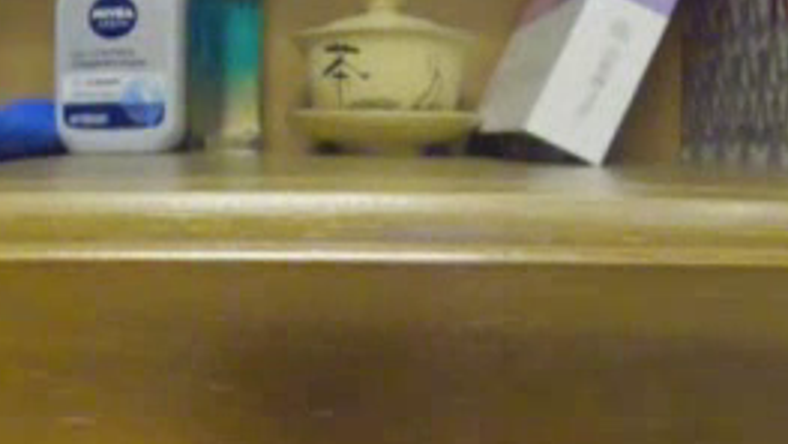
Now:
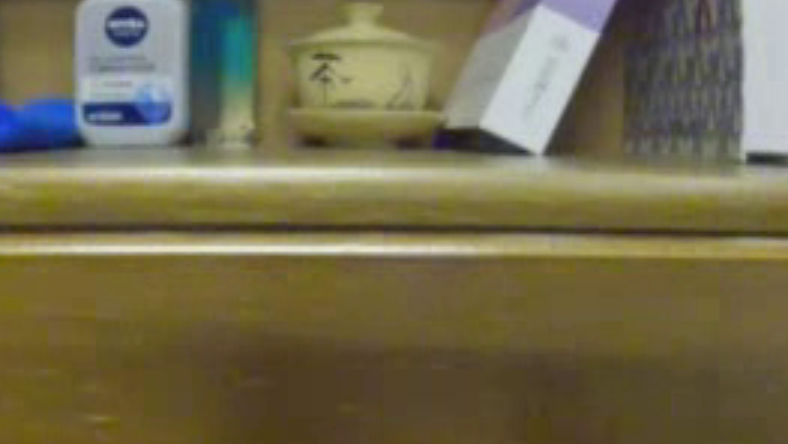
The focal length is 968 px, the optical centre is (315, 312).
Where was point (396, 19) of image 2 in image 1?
[423, 6]
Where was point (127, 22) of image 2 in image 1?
[114, 11]
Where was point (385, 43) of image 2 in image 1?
[409, 33]
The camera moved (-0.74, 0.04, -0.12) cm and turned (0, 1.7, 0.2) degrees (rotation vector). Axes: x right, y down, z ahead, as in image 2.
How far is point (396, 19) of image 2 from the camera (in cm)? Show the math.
Same point in image 1: (423, 6)
Lens distortion: too large to triangulate
Estimated depth ≈ 49.2 cm
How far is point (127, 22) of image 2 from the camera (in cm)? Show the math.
Same point in image 1: (114, 11)
Lens distortion: too large to triangulate
Estimated depth ≈ 44.5 cm
